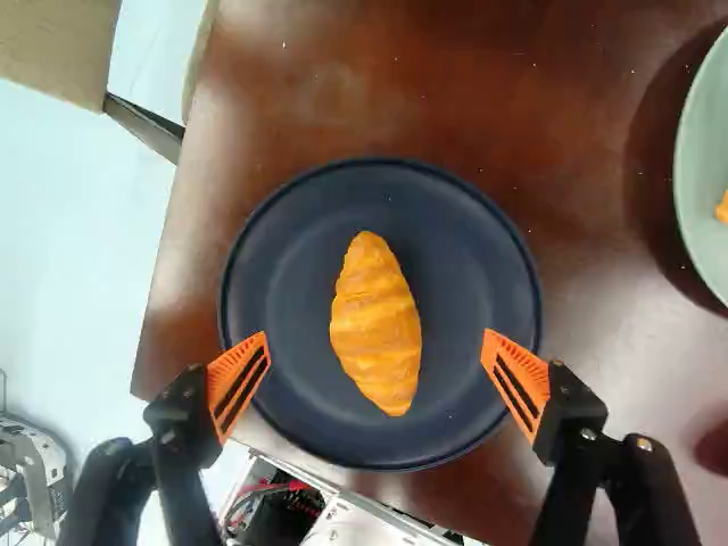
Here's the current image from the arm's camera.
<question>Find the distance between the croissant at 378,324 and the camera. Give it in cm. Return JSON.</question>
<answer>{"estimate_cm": 18.2}</answer>
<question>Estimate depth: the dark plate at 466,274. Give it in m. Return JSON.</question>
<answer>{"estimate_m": 0.210}</answer>
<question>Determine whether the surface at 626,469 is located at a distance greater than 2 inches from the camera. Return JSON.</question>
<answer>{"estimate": true}</answer>
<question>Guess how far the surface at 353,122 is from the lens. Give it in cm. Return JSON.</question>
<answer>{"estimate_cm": 20.6}</answer>
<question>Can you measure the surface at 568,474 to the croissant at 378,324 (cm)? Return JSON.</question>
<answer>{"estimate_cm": 11.7}</answer>
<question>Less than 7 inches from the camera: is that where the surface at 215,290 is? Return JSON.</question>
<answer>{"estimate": false}</answer>
